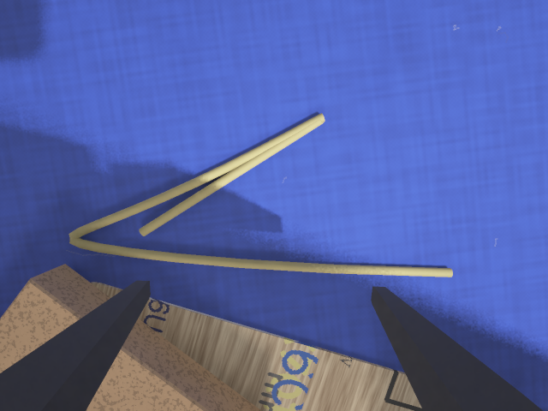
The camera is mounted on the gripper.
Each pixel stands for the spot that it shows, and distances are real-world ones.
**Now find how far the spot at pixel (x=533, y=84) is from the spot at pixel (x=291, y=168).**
10.7 cm.

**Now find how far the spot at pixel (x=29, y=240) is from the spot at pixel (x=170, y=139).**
7.6 cm.

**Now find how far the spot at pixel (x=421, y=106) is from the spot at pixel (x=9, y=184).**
17.8 cm.

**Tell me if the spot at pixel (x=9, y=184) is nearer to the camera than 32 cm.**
Yes.

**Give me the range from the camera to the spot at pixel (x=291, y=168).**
14.5 cm.

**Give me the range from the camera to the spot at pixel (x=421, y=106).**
14.3 cm.

